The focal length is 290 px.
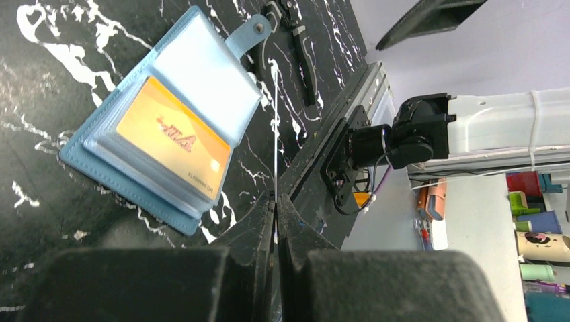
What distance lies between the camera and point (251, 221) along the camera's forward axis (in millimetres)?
100

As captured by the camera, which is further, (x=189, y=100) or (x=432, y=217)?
(x=432, y=217)

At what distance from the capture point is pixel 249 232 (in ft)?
0.30

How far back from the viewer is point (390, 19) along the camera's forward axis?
22.66 inches

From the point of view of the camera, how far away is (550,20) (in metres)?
0.48

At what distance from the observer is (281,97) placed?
13.52 inches

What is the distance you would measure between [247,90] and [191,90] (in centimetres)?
5.8

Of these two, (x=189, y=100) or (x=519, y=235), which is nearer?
(x=189, y=100)

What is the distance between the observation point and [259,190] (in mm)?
294

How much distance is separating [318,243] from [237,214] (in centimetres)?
19.4

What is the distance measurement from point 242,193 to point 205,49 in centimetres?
13.0

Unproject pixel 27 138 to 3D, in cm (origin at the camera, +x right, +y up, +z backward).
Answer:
(-13.6, 1.4, -15.4)

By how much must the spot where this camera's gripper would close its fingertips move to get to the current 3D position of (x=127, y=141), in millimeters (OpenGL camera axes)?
(-89, 31, -24)

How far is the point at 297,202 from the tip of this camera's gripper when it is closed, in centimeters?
20.2

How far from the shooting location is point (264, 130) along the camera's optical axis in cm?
31.2

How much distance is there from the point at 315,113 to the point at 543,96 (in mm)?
256

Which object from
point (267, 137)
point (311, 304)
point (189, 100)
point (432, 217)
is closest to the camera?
point (311, 304)

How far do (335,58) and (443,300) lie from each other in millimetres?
487

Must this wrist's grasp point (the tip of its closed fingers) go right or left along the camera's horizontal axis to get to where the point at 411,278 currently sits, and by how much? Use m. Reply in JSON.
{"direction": "right", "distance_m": 0.017}

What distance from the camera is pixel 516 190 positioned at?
2668 mm

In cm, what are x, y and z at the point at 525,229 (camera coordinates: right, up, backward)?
(203.3, -54.0, -236.8)

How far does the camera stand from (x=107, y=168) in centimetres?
17.9

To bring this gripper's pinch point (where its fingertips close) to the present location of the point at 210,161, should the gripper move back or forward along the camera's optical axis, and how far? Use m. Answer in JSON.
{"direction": "forward", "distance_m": 0.078}

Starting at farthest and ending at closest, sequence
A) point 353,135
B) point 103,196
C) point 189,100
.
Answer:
point 353,135 → point 189,100 → point 103,196

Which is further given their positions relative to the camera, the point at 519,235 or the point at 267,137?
the point at 519,235

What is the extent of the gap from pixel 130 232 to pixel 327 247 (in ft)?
0.53

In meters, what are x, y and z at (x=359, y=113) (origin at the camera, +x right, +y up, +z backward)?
(0.139, 0.089, -0.508)
